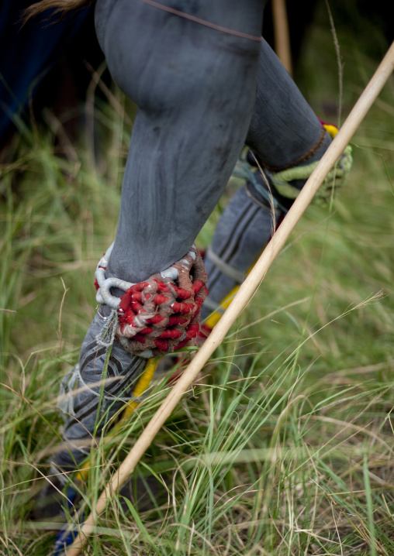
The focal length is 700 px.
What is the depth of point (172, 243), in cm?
108.2
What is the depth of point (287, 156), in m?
1.221
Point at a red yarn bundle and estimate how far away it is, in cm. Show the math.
Position in the image: (164, 309)
Opposite edges: (128, 350), (202, 262)
Apparent size = √((202 - 128)² + (350 - 262)²) = 115 px
Physical size ≈ 18.0 cm
Distance = focal length · physical size / apparent size = 700 · 18.0 / 115 = 109.6 cm
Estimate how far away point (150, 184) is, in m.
1.037
